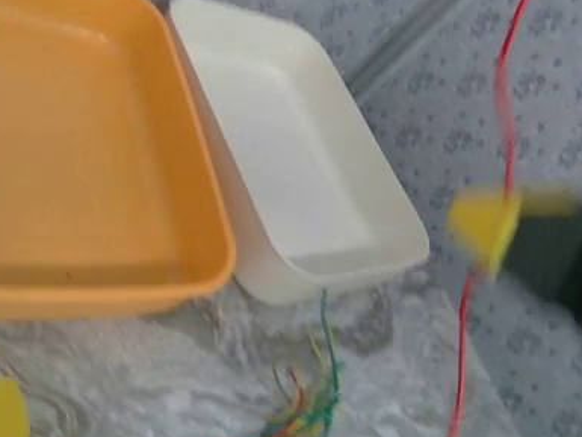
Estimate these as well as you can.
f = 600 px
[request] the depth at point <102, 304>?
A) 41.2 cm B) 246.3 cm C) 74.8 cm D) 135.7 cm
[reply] A
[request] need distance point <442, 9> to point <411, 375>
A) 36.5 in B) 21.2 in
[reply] B
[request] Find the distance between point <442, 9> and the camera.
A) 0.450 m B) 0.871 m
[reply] B
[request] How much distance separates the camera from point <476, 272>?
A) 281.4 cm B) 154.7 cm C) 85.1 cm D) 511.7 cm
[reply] C
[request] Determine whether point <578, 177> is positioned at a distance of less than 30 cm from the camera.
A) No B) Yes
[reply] A
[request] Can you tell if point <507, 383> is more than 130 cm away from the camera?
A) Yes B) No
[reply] B
